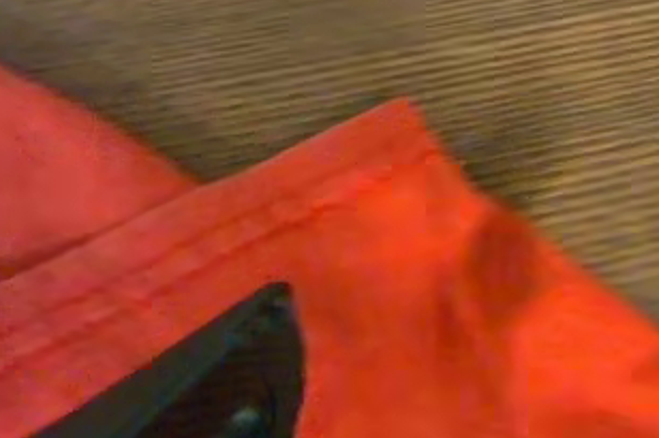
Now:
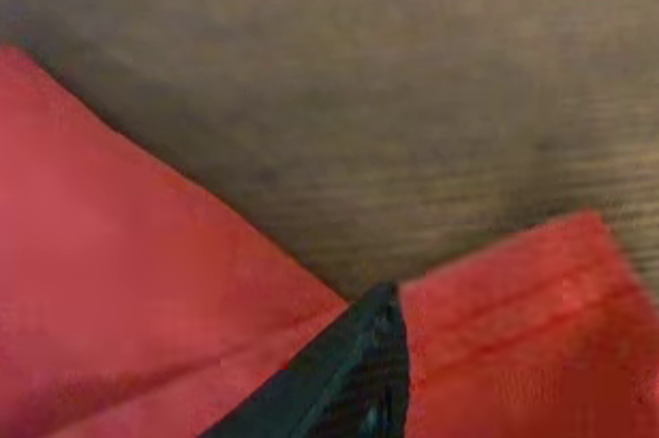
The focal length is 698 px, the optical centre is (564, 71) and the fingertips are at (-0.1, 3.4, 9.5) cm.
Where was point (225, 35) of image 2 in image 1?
out of view
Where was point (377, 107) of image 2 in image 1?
[221, 28]
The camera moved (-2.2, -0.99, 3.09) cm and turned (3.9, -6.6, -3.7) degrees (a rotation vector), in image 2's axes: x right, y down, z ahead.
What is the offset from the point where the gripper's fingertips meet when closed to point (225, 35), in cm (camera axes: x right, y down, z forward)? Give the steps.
In image 1: out of view, so can't triangulate
Depth by eye ≈ 13.2 cm
Right of the camera = (x - centre x) * depth / focal length = (225 - 564) * 13.2 / 698 = -6.4 cm
Down from the camera = (y - centre y) * depth / focal length = (35 - 71) * 13.2 / 698 = -0.7 cm
From the fingertips = (right, down, depth) - fingertips = (-6.4, -0.7, 13.2) - (-0.1, 3.4, 9.5) = (-6.3, -4.1, 3.7) cm
If I closed now, would that point be between the fingertips? no
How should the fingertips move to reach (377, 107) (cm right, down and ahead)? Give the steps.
In image 1: (221, 28)
Lens distortion: small
Corrected for the turn = (221, 28) rotated by (-3.9, 6.6, 3.7) degrees = (318, 58)
Disparity in x = 318 - 377 = -59 px
Pixels from centre = 318 - 564 = -246 px
Depth = (focal length * move right - pixels from centre * move ahead) / disparity = (698 * (-2.2) - (-246) * 3.09) / (-59) = (-1535.6 - (-760.14)) / (-59) = -775.46 / (-59) = 13.1 cm
Right of the camera = (x - centre x) * depth / focal length = (377 - 564) * 13.1 / 698 = -3.5 cm
Down from the camera = (y - centre y) * depth / focal length = (107 - 71) * 13.1 / 698 = 0.7 cm
From the fingertips = (right, down, depth) - fingertips = (-3.5, 0.7, 13.1) - (-0.1, 3.4, 9.5) = (-3.4, -2.7, 3.6) cm
If I closed now, would that point be between the fingertips? no
